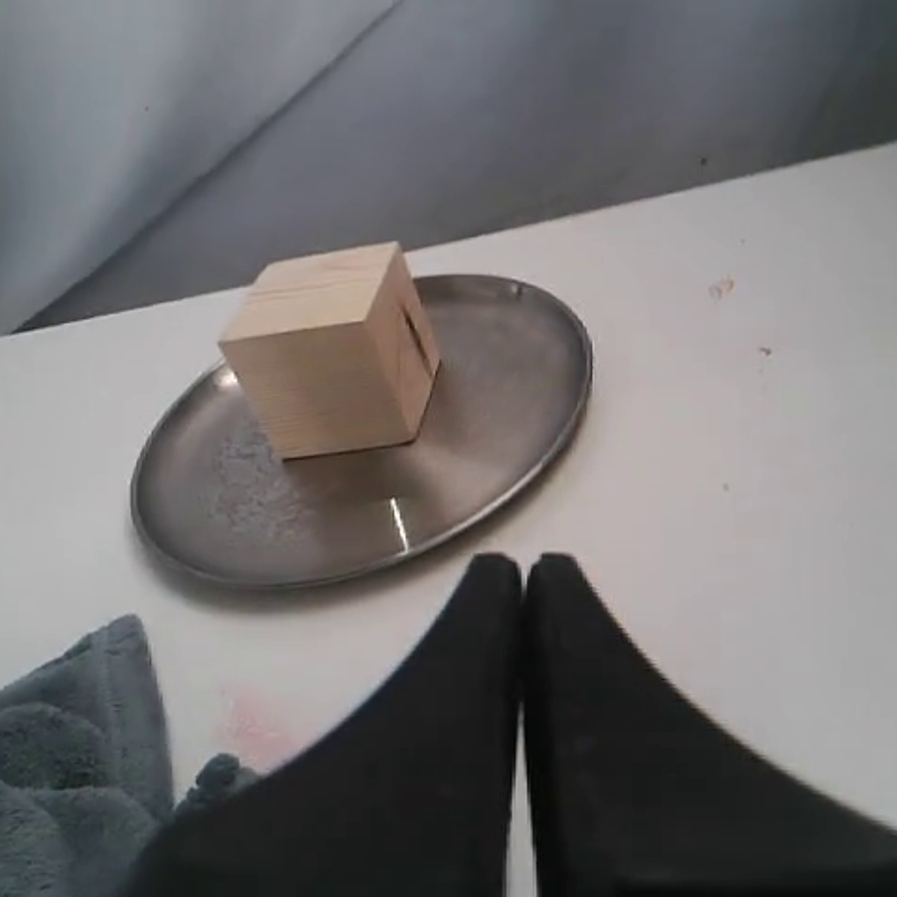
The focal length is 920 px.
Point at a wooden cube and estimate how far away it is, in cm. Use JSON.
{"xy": [329, 348], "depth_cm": 45.2}
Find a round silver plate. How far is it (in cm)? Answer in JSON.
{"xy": [496, 374], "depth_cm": 51.7}
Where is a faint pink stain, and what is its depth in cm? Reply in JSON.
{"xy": [255, 718], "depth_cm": 37.5}
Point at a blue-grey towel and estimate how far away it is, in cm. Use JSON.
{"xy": [27, 774], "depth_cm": 31.3}
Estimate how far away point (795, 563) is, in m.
0.368
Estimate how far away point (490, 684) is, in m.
0.083
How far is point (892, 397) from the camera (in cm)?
42.8
